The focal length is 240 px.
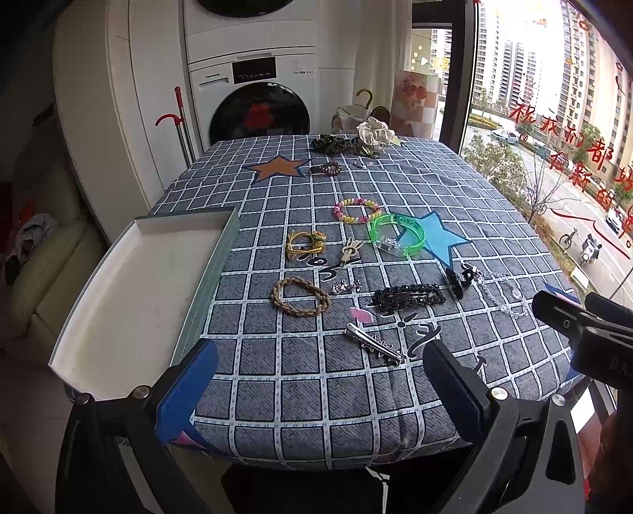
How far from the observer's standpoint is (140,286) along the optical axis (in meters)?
0.265

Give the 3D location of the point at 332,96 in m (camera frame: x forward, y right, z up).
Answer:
(1.054, 0.071, 0.924)

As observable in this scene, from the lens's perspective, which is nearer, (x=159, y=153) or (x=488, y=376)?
(x=488, y=376)

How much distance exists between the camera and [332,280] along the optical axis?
0.274m

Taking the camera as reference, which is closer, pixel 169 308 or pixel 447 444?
pixel 447 444

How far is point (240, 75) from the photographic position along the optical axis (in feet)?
2.585

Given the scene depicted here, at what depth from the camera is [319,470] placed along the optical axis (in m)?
0.168

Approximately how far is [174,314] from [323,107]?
4.064 feet

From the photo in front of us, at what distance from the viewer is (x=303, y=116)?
1.030 meters

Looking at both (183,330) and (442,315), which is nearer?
(183,330)

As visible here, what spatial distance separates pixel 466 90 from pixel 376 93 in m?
0.475

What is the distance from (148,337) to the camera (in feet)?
0.706

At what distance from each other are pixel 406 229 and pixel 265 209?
21.9 centimetres

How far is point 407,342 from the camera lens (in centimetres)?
21.6

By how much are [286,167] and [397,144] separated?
0.351 m

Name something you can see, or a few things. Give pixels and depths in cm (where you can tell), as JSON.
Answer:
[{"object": "green bangle", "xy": [397, 234]}, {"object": "silver hair clip", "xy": [374, 343], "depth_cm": 21.1}, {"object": "pastel bead bracelet", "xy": [357, 210]}, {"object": "grey checked tablecloth", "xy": [301, 372], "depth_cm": 20.1}, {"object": "empty white tray", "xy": [131, 285], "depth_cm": 26.6}, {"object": "brown braided bracelet", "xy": [300, 297]}]

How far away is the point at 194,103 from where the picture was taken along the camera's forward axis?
31.68 inches

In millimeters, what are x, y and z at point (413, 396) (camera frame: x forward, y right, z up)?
(180, 81, -109)
